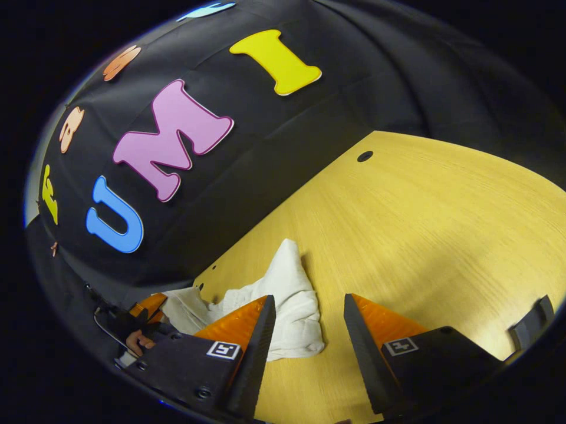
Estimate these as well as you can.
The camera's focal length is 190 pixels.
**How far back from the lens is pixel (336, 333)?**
approx. 20.0cm

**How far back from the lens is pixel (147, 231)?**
approx. 61.9cm

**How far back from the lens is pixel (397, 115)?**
approx. 50.4cm

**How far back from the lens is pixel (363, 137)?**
approx. 62.3cm

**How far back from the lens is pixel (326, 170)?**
approx. 64.6cm

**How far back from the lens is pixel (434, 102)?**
approx. 36.2cm

